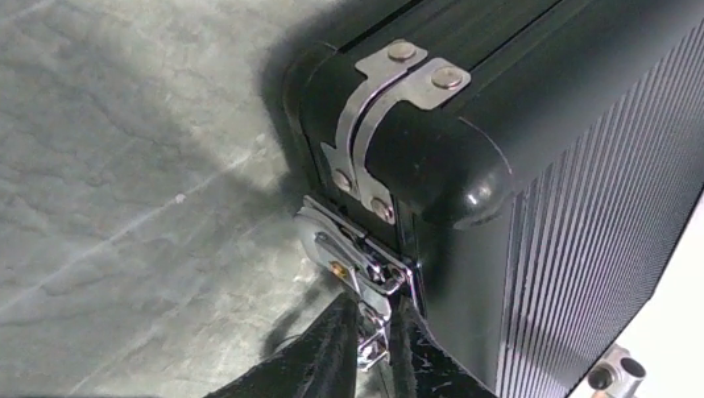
Query: Is the surface at (303, 370) in front of the surface at (152, 113), as seen from the camera?
Result: yes
Query: Is the surface at (402, 190) nearer the camera than the surface at (326, 220), or is it the reverse? Tell me briefly.
Result: Closer: the surface at (402, 190)
Query: the surface at (231, 203) vs the surface at (680, 353), which is further away
Answer in a sentence.
Result: That's the surface at (680, 353).
Query: Please report the distance between the lens and the surface at (546, 186). Use millimeters. Tell me briefly.
Result: Around 129 millimeters.
Query: Please compute the straight-line distance between the surface at (680, 353) and the surface at (303, 370). Use millimeters. Tell me briefly.
Result: approx 1084 millimeters
